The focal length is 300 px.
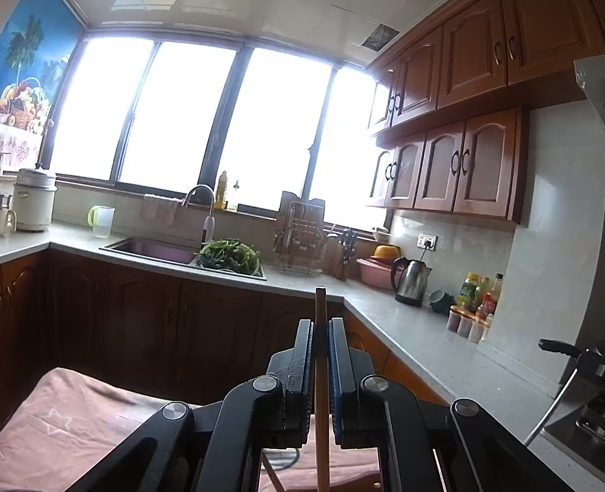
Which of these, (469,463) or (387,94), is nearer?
(469,463)

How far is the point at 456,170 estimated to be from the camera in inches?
41.92

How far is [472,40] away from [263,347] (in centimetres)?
160.5

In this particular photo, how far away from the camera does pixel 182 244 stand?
1615 millimetres

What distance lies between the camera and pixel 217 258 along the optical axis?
1379mm

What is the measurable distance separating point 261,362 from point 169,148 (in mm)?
1448

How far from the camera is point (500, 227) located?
3.176 ft

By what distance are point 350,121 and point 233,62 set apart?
0.95 metres

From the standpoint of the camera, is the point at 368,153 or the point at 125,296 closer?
the point at 125,296

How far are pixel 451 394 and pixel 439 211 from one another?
2.690 ft

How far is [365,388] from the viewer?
0.232 ft

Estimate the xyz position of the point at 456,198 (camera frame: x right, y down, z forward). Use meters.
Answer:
(0.607, -0.193, 1.048)

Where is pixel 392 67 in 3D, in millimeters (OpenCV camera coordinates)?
(540, -1105, 1521)

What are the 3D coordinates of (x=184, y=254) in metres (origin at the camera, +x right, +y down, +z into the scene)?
(-0.616, 0.040, 1.452)

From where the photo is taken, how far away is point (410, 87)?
1.30 meters

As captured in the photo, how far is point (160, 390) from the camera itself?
1.18 metres

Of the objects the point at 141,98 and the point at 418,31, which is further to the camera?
the point at 141,98

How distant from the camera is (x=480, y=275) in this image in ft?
3.81

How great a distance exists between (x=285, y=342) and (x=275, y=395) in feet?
4.16

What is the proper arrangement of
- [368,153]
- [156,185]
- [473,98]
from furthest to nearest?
[368,153]
[156,185]
[473,98]

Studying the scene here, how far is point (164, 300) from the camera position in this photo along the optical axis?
114.0cm

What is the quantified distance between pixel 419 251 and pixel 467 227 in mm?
406

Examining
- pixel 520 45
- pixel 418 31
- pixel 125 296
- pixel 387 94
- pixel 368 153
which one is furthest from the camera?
pixel 368 153
